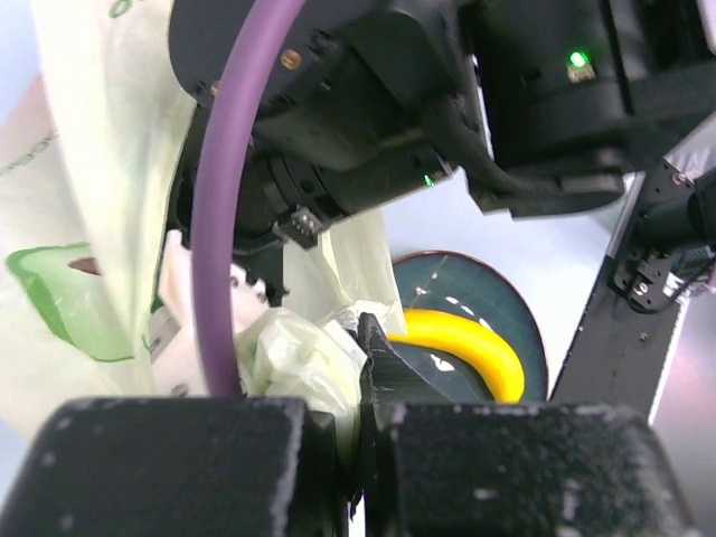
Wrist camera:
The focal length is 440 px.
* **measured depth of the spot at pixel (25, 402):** 0.291 meters.
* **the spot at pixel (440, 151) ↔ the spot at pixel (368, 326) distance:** 0.067 meters.
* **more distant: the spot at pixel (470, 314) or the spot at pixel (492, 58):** The spot at pixel (470, 314).
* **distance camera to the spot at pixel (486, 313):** 0.419 meters.
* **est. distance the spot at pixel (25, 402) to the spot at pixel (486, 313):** 0.372 meters.
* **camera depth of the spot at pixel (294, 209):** 0.194 meters.
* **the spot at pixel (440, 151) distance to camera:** 0.153 meters.
